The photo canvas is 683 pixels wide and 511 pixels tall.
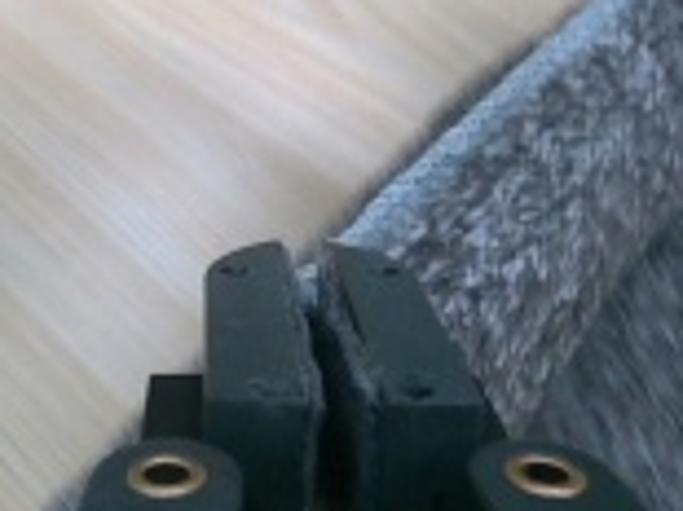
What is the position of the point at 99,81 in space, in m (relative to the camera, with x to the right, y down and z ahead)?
(-0.069, -0.049, 0.265)

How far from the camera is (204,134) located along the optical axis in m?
0.259

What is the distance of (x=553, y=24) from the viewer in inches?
12.10

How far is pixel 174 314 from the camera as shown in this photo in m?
0.222

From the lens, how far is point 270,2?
0.971 feet

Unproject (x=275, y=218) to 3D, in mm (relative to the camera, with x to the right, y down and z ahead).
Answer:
(-18, -10, 245)

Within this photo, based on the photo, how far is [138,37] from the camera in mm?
279

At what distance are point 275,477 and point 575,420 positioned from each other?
0.151 metres

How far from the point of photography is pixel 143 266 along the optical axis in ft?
0.751

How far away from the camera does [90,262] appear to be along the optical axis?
0.747ft

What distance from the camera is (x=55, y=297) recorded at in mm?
220

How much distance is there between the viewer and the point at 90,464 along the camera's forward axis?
197mm

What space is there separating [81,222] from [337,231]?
0.064 m

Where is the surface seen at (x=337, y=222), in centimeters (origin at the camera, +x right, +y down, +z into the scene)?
(-0.2, -0.8, 24.7)

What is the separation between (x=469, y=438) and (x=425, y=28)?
0.235 meters

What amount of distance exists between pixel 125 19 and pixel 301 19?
5.3 centimetres

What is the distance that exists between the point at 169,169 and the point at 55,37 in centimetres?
6.2
